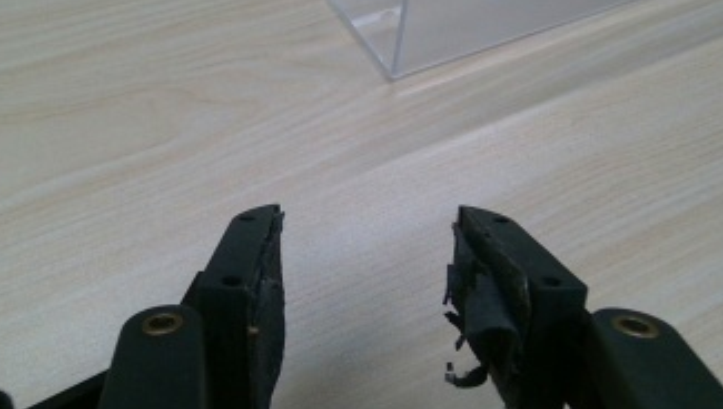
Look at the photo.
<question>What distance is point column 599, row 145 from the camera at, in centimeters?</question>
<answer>17.7 centimeters.</answer>
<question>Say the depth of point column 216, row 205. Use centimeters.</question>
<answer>15.4 centimeters.</answer>
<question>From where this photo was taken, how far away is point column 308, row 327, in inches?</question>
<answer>5.3 inches.</answer>
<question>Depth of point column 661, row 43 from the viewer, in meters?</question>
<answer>0.209 meters.</answer>
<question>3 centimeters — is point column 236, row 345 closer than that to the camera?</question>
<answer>No.</answer>
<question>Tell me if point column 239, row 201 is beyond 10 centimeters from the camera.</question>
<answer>Yes.</answer>
